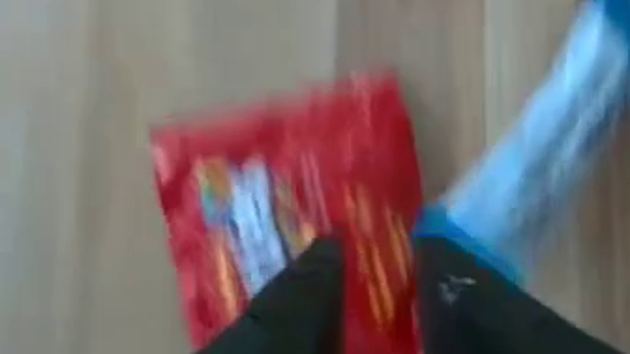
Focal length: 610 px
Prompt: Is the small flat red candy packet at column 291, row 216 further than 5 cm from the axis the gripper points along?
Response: no

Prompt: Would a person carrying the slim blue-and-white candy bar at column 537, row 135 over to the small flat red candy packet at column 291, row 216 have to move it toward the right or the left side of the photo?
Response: left

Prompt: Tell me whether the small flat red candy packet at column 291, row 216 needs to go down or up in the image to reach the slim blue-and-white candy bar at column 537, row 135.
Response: up

